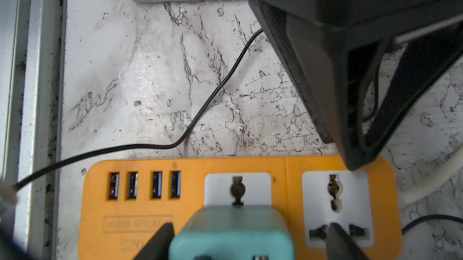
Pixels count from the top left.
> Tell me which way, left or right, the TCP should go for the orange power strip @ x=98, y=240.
left
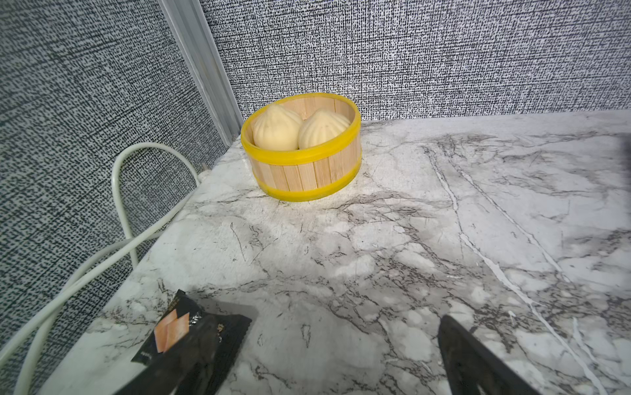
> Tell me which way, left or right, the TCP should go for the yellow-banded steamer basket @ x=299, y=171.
left
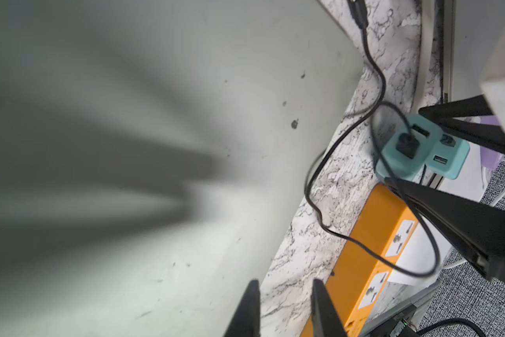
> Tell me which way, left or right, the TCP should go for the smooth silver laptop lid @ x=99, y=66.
left
